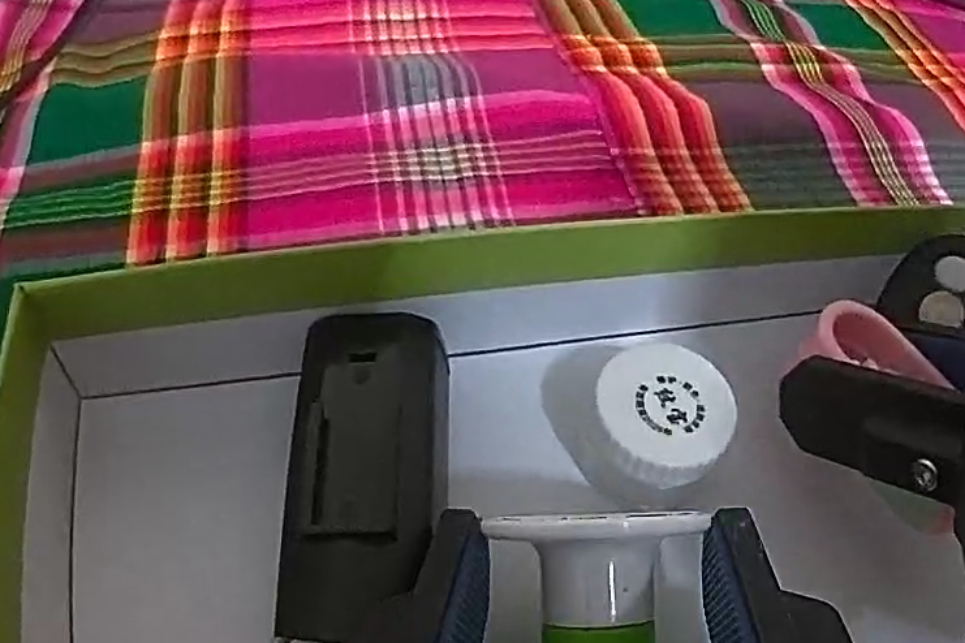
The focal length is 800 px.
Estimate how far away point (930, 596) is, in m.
0.146
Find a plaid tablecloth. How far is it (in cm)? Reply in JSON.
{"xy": [400, 123], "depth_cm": 20.5}
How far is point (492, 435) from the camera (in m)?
0.152
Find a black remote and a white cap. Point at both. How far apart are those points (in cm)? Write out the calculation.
Black remote: pixel (367, 448), depth ≈ 12.3 cm
White cap: pixel (667, 415), depth ≈ 13.9 cm
Gap across the image ≈ 4.9 cm
Depth gap = 13.9 - 12.3 = 1.6 cm
Total distance = sqrt(gap across the image^2 + depth gap^2) = sqrt(4.9^2 + 1.6^2) = 5.2 cm
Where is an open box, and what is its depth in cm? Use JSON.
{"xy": [3, 487], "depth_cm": 9.7}
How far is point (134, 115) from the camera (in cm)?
19.0
